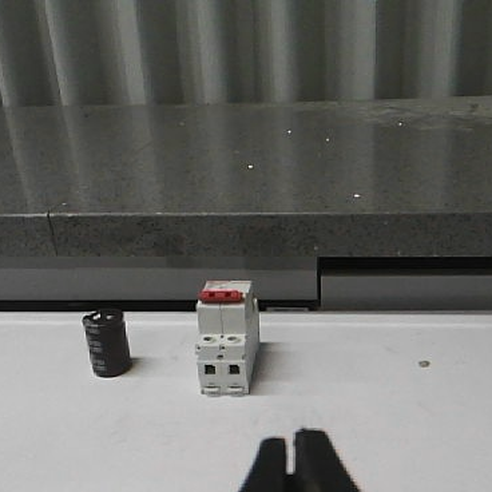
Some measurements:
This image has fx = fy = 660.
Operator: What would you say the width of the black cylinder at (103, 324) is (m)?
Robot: The black cylinder at (103, 324) measures 0.027 metres across.
